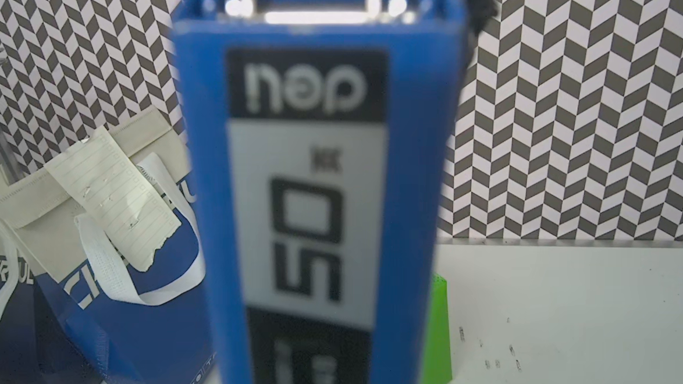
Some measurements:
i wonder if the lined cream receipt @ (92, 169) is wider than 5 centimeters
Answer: Yes.
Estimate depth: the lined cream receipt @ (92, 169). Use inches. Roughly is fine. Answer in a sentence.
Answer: The lined cream receipt @ (92, 169) lies at roughly 16 inches from the camera.
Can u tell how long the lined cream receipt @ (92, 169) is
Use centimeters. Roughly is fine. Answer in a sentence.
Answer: At its longest, the lined cream receipt @ (92, 169) measures roughly 13 centimeters.
